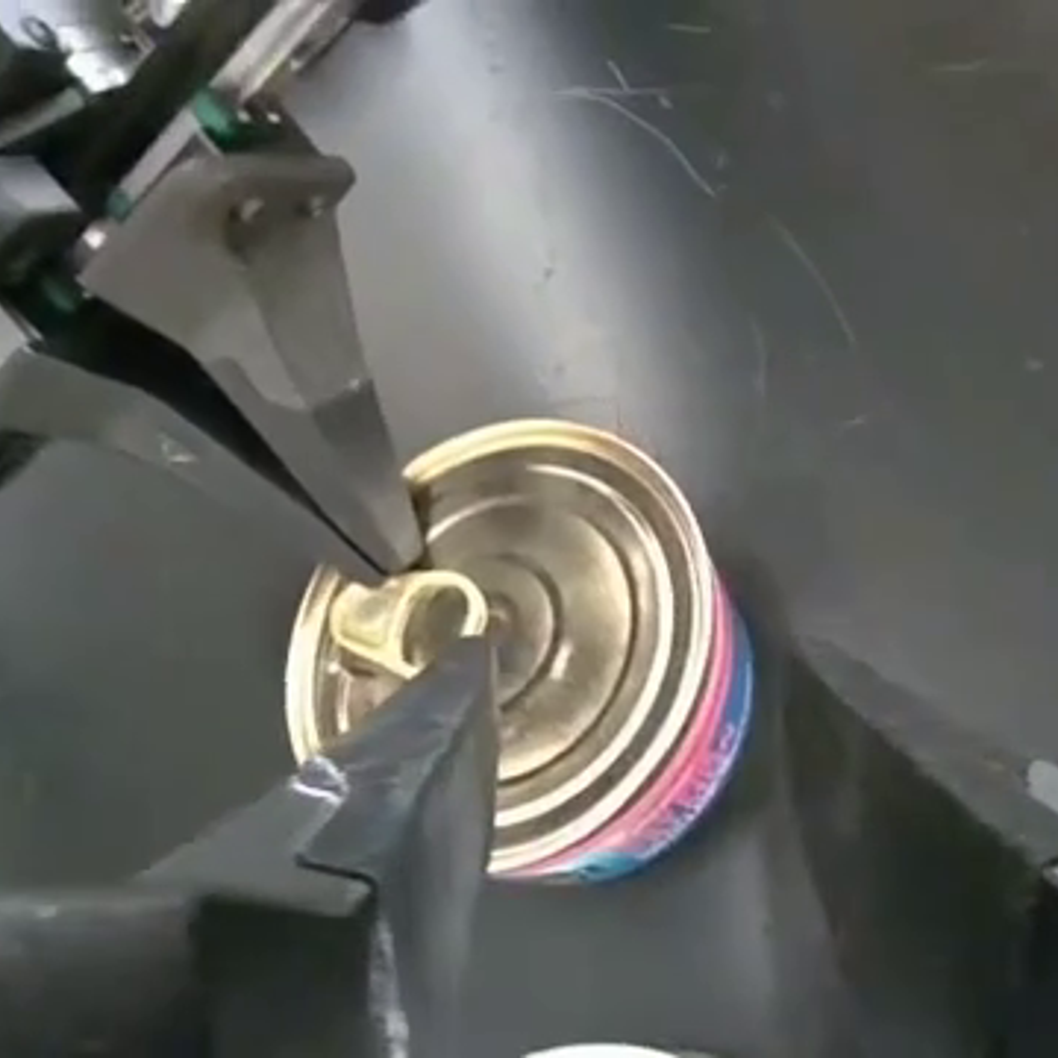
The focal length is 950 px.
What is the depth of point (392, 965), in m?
0.06
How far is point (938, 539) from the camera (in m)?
0.19
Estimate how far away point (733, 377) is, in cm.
23.4
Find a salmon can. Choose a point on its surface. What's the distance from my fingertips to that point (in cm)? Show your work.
Where the fingertips would meet: at (664, 682), depth ≈ 10.9 cm
Salmon can: at (568, 571), depth ≈ 17.3 cm
Forward = object depth - fingertip depth = 17.3 - 10.9 = 6.4 cm
Right of the fingertips ≈ -1.1 cm
Down from the fingertips ≈ -0.9 cm
Distance = √(forward² + right² + down²) = √(6.4² + (-1.1)² + (-0.9)²) = 6.6 cm
